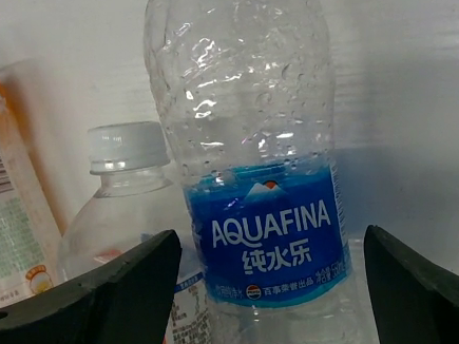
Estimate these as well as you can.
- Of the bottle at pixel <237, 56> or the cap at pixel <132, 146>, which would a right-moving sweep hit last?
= the bottle
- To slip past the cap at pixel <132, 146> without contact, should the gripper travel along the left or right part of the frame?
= right
